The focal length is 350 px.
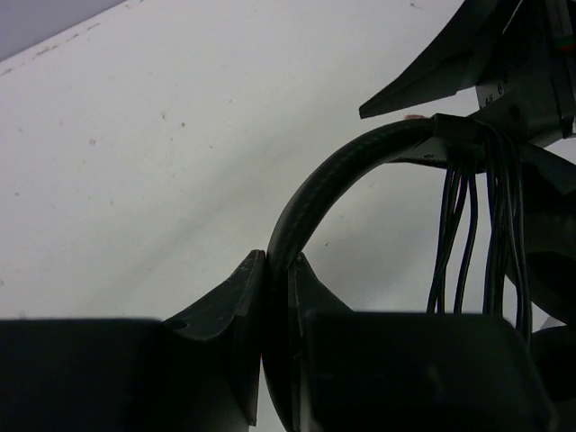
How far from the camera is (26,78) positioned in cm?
43.3

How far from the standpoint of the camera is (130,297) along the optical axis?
0.374m

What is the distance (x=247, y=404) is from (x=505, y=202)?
0.126m

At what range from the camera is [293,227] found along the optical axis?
0.406ft

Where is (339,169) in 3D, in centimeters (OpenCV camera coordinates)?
(1.8, -1.9, 13.0)

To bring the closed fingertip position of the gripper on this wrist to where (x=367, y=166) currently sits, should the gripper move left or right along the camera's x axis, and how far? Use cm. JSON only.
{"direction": "right", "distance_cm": 3.6}

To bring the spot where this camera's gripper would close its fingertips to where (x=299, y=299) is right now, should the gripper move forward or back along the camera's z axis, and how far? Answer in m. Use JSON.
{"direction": "back", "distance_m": 0.057}

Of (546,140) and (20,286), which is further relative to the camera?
(20,286)

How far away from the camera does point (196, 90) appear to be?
463mm

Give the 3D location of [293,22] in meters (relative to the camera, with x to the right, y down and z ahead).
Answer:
(0.005, -0.296, 0.522)

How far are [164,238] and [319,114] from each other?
258mm

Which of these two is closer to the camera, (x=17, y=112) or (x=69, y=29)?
(x=17, y=112)

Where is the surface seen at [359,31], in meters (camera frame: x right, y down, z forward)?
(0.106, -0.291, 0.536)

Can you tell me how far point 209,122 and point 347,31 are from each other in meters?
0.264

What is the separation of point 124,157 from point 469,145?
38.9 centimetres

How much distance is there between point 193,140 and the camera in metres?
0.440

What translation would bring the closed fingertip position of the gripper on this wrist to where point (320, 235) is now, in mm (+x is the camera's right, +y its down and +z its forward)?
(42, 1, 277)

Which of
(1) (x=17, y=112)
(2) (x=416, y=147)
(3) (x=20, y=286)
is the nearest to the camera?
(2) (x=416, y=147)

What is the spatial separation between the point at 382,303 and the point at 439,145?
0.293 m

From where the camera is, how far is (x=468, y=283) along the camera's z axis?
434mm

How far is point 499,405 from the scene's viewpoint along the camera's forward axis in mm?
30

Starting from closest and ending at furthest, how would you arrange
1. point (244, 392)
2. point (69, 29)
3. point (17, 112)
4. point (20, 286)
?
point (244, 392), point (20, 286), point (17, 112), point (69, 29)

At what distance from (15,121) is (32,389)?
508 mm

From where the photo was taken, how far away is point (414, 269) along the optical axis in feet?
1.411

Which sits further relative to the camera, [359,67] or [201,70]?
[359,67]

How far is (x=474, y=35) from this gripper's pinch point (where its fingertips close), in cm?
14.9

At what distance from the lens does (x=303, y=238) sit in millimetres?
126
